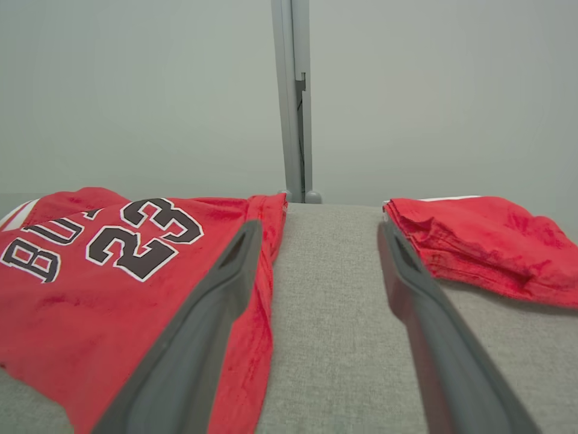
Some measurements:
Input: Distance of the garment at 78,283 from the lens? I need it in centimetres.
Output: 24.3
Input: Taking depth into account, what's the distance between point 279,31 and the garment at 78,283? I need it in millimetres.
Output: 521
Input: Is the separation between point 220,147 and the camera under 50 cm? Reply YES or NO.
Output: NO
